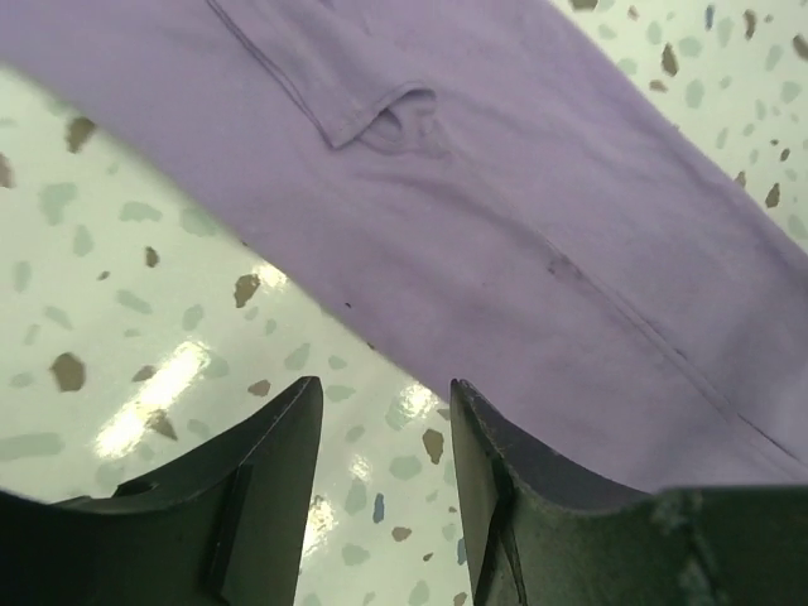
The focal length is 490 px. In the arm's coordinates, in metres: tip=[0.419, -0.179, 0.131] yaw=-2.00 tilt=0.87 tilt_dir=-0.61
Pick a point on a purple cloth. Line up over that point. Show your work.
Purple cloth: pixel (445, 163)
Spot straight below the gripper: (346, 354)
Offset right in the picture ≈ 0.056 m
Offset up in the picture ≈ 0.107 m
Picture right, in the arm's axes = (cos(yaw), sin(yaw)) = (cos(-2.00), sin(-2.00)) = (-0.416, -0.909)
Picture up, in the arm's axes = (-sin(yaw), cos(yaw)) = (0.909, -0.416)
Move = offset right * picture right + offset up * picture up = 0.056 * (-0.416, -0.909) + 0.107 * (0.909, -0.416) = (0.074, -0.095) m
New position = tip + move = (0.419, -0.179) + (0.074, -0.095) = (0.493, -0.274) m
Length of the move = sqrt(0.074^2 + (-0.095)^2) = 0.120 m
Lined up before moving (within 0.02 m)? 0.120 >= 0.02, so no
